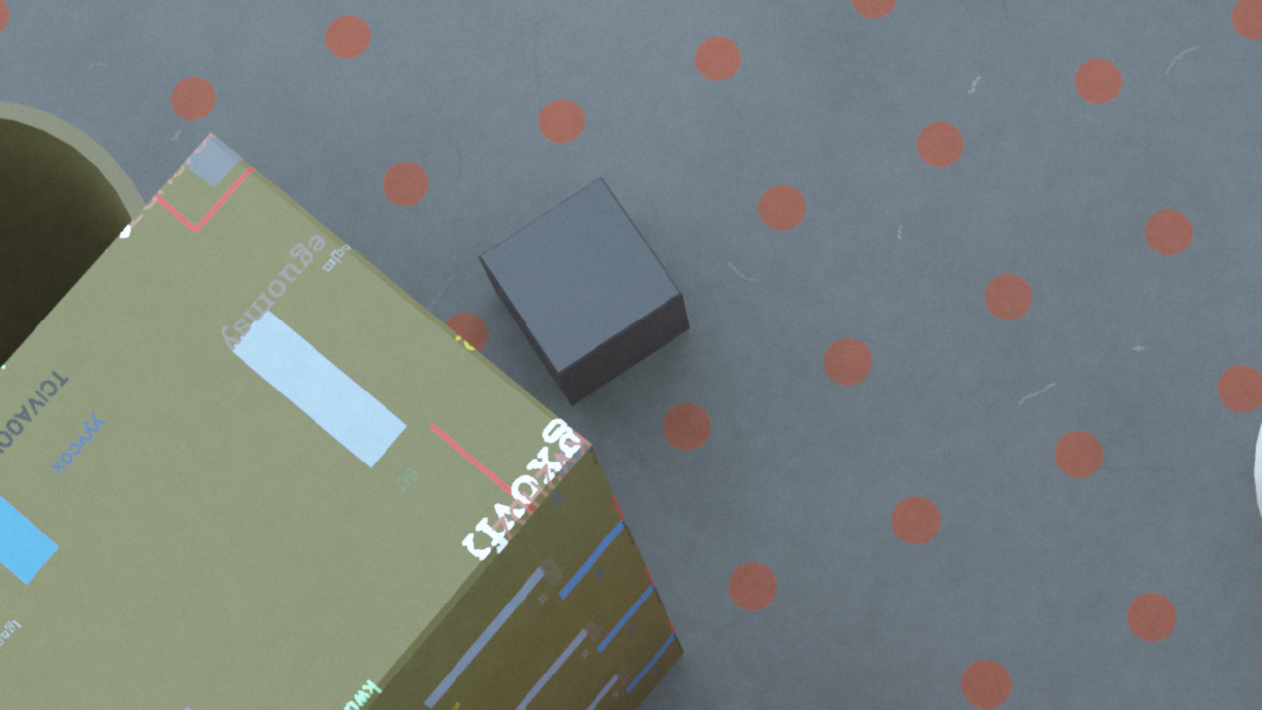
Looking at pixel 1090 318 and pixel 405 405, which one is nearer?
pixel 405 405

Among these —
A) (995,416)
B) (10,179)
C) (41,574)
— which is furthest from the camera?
(995,416)

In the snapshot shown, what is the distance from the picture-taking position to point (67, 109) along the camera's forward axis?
543mm

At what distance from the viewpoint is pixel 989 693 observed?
0.503 meters

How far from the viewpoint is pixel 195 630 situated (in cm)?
30.9

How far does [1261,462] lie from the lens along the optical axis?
1.641ft

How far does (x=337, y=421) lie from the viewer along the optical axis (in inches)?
12.35

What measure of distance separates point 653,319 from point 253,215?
18.7cm

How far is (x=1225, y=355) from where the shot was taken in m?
0.514

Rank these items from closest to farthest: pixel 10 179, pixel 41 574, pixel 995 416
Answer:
pixel 41 574 < pixel 10 179 < pixel 995 416

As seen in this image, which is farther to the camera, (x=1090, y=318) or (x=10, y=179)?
(x=1090, y=318)

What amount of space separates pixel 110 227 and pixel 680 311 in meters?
0.109

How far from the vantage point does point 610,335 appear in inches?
19.49

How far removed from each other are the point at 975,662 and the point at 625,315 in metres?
0.094

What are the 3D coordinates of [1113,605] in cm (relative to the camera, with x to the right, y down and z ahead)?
(9.2, 4.8, 50.5)

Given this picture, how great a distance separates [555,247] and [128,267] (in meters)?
0.186

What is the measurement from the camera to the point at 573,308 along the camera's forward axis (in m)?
0.497

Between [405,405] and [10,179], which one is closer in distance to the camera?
[405,405]

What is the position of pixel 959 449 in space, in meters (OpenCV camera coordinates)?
(0.064, 0.018, 0.514)

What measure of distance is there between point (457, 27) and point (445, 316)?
6.1 centimetres

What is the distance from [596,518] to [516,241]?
0.163m

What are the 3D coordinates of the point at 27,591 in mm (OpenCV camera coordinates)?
(-71, 28, 312)

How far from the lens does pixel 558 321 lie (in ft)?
1.629
